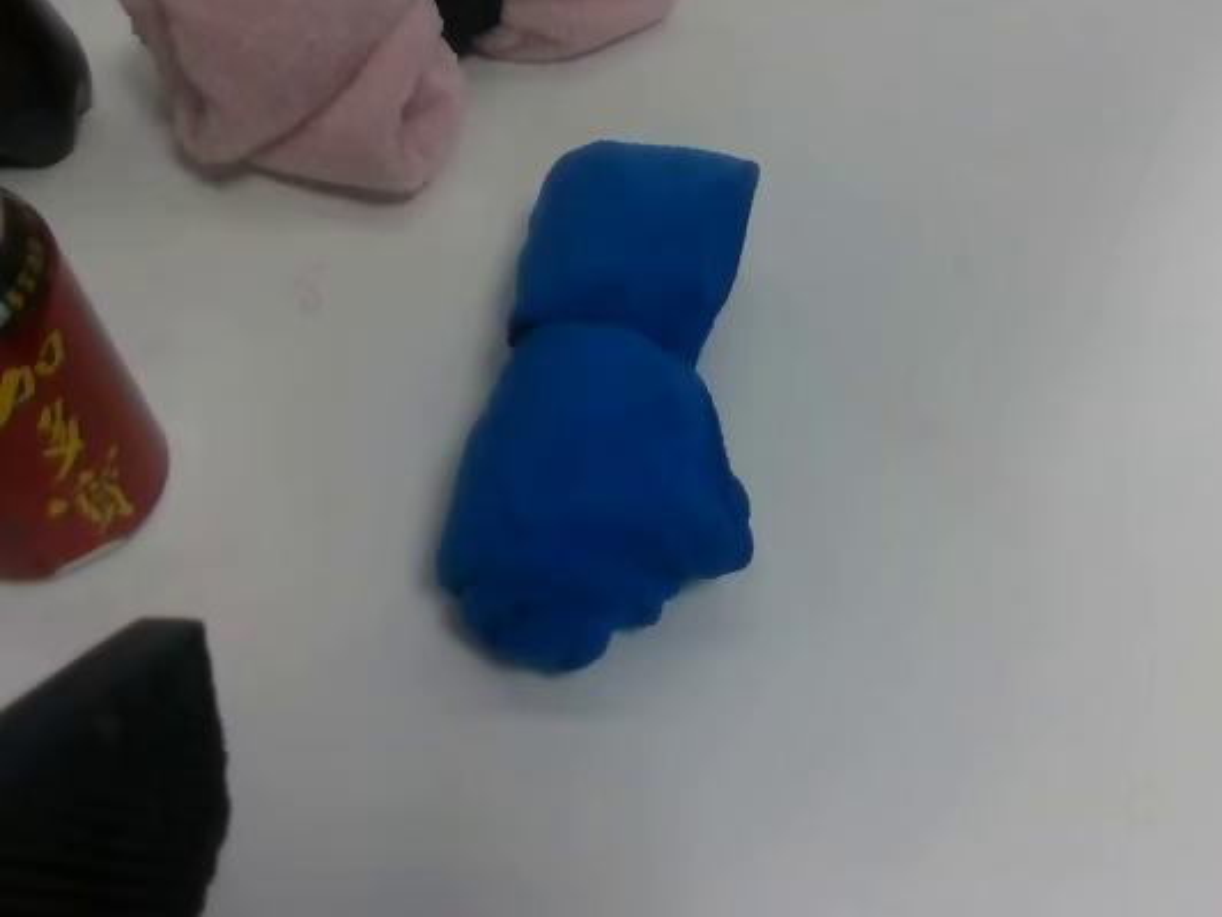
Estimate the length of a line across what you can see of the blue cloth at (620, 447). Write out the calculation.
Real span ≈ 16.1 cm
Edges: (567, 669), (692, 151)
Span in the image = √((692 − 567)² + (669 − 151)²) = 533 px
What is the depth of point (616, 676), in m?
0.387
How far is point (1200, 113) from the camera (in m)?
0.521
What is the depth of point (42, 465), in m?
0.359
